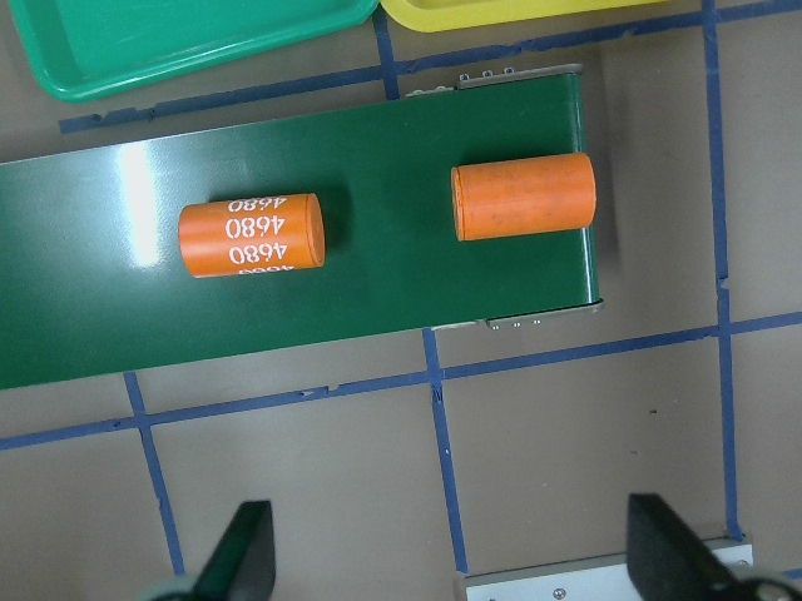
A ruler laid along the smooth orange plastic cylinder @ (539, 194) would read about 8.4 cm.
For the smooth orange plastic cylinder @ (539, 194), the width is 4.5 cm.
